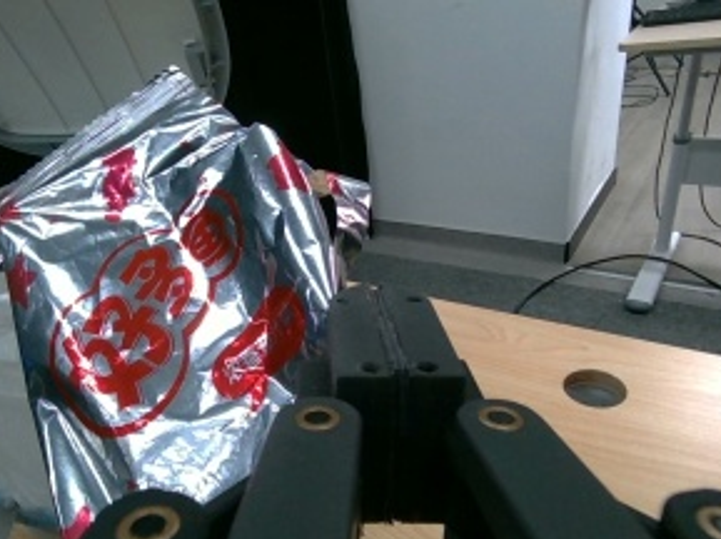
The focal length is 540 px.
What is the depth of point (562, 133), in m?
1.62
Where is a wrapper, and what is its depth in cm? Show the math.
Location: (173, 268)
Edge pixels: (17, 333), (332, 255)
Size in the image = sqrt((332 - 17)^2 + (333 - 255)^2) = 325 px
Physical size: about 7.7 cm
Distance from the camera = focal length * physical size / size in the image = 540 * 7.7 / 325 = 12.8 cm
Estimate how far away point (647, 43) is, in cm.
118.8
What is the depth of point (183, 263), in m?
0.14
